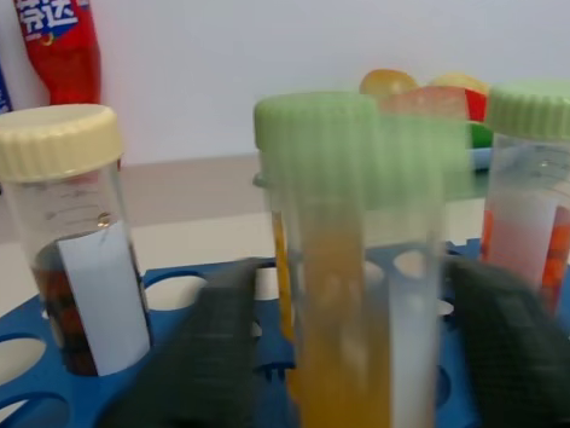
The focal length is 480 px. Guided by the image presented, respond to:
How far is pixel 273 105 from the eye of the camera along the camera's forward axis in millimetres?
127

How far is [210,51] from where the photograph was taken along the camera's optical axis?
1.665 feet

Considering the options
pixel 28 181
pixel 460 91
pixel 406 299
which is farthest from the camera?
pixel 460 91

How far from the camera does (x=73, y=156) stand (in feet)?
0.398

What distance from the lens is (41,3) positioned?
42.4 centimetres

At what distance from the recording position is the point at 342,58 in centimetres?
53.6

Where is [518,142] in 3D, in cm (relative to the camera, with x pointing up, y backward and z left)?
(2.1, -13.4, -6.7)

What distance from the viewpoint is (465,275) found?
90 mm

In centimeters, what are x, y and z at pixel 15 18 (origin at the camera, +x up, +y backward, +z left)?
(18.1, -46.0, 24.9)

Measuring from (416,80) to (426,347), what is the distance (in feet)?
1.703

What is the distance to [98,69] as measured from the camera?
1.565 feet

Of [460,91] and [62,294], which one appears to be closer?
[62,294]

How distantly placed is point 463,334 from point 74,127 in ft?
0.335

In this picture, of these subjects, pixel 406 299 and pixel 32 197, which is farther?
pixel 32 197

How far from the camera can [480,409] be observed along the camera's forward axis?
0.074 m

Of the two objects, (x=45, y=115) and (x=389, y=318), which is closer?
(x=389, y=318)

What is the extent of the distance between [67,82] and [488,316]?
469mm

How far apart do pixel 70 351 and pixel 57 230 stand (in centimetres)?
4.1

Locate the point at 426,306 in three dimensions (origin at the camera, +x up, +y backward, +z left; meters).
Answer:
(-0.017, -0.086, -0.026)

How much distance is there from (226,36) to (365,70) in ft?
0.518

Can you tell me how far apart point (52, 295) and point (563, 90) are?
0.156 metres

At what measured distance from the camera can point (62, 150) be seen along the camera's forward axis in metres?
0.120

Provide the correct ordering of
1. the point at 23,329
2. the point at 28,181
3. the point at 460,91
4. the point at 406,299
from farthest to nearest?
the point at 460,91, the point at 23,329, the point at 28,181, the point at 406,299
